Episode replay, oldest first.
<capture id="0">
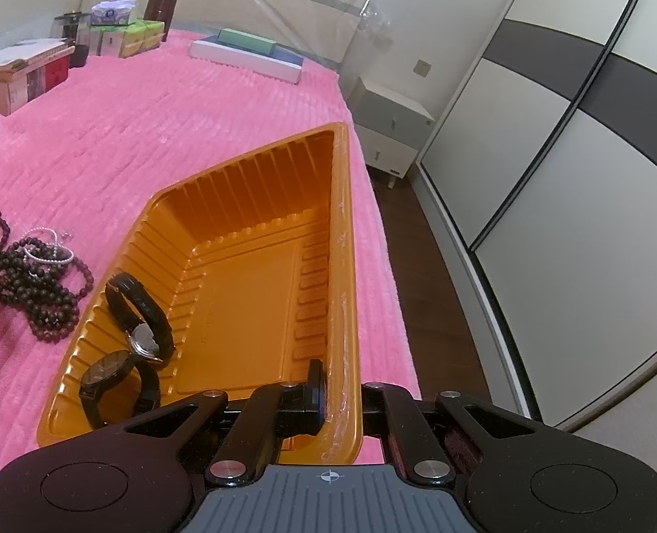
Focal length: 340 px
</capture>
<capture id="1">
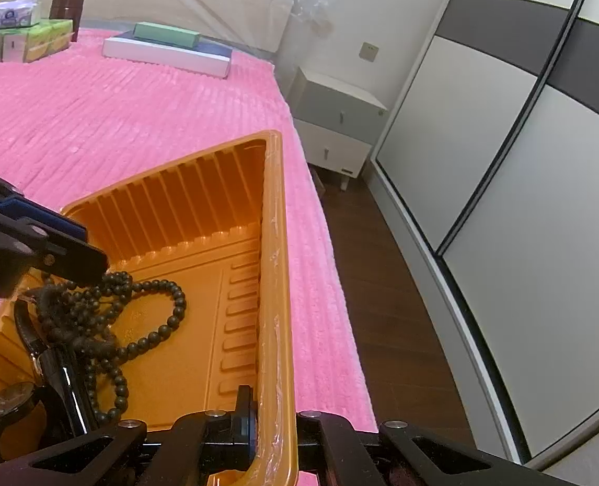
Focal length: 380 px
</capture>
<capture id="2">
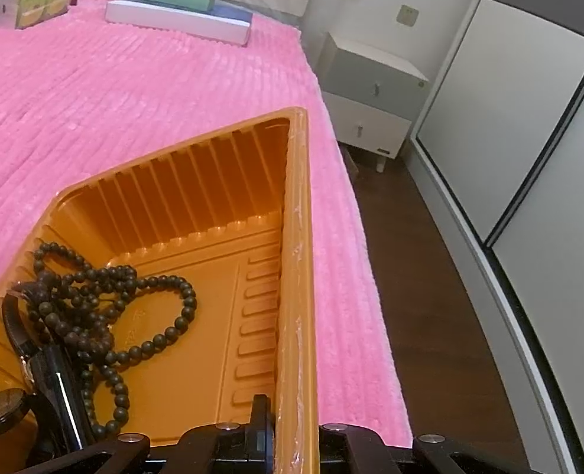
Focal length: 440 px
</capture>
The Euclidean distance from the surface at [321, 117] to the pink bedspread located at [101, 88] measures 35.7 centimetres.
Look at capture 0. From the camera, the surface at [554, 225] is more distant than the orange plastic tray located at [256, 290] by 79.6 centimetres.
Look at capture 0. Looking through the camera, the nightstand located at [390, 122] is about 165.7 centimetres away.
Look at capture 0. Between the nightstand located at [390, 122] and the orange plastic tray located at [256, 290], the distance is 164.1 centimetres.
